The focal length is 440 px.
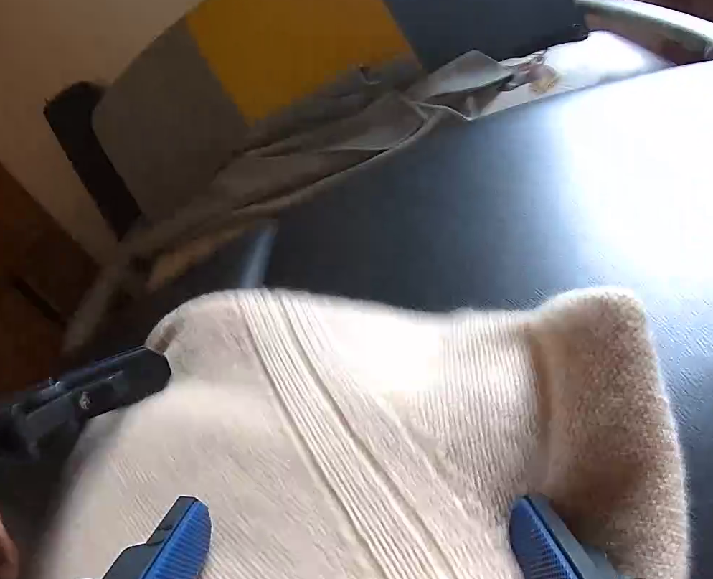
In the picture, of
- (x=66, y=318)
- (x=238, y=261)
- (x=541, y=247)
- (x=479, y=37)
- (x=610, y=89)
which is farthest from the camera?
(x=66, y=318)

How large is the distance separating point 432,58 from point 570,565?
0.866m

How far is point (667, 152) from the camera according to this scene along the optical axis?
0.252 m

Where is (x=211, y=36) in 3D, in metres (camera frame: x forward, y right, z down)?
(0.788, -0.299, -0.549)

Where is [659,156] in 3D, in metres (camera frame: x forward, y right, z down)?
(0.253, 0.215, -0.107)

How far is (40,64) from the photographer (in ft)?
2.715

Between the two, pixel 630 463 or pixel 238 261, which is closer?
pixel 630 463

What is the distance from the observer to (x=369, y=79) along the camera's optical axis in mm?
730

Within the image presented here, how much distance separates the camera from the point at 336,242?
388 mm

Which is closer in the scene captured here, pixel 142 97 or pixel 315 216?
pixel 315 216

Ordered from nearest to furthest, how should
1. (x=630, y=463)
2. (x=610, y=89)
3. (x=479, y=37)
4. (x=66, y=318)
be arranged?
1. (x=630, y=463)
2. (x=610, y=89)
3. (x=479, y=37)
4. (x=66, y=318)

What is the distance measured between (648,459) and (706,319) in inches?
4.78

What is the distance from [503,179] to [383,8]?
62.4cm

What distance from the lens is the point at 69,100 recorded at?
876 millimetres

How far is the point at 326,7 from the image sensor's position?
745mm

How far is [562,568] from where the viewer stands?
0.252ft

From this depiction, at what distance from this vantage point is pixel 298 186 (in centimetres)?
72.0

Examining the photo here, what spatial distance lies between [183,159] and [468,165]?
761 mm

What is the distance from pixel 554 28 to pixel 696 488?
872 millimetres

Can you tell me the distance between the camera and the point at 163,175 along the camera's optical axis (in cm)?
94.3

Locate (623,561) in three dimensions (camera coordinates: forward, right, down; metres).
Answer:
(0.081, 0.069, 0.066)

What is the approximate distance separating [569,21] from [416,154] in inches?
23.47

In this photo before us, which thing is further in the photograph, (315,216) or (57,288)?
(57,288)
